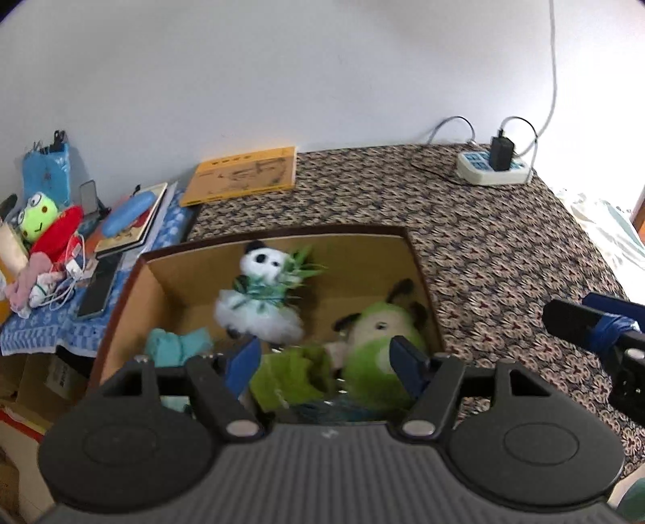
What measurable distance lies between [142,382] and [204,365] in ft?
0.075

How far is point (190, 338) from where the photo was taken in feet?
0.926

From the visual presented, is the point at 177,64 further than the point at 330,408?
Yes

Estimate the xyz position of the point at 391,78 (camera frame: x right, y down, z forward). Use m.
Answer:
(0.137, -0.439, 0.585)

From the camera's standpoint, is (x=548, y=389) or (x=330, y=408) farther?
(x=330, y=408)

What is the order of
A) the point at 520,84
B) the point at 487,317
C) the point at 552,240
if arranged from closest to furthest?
the point at 487,317, the point at 552,240, the point at 520,84

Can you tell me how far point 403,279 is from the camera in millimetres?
324

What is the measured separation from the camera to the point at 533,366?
298mm

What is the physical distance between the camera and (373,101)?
24.75 inches

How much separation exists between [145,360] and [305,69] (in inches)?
26.57

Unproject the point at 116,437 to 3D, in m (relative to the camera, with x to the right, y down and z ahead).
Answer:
(-0.048, 0.038, 0.046)

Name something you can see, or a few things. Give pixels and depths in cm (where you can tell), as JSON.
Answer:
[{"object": "pink cloth", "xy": [28, 282]}, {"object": "patterned bedspread", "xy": [504, 250], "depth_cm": 43.5}, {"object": "open cardboard box", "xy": [363, 269], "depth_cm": 35.9}, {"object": "power strip", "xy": [489, 177], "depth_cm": 54.3}, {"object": "yellow booklet", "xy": [242, 175], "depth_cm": 63.4}, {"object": "green cloth", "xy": [294, 375], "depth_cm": 25.6}]

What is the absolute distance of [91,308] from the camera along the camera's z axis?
1.371ft

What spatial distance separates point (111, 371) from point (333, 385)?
23.4cm

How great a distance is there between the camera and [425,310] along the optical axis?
0.257 m

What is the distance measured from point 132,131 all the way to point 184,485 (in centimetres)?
85.5

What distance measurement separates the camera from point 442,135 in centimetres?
69.4

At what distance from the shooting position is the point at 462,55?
0.530 m
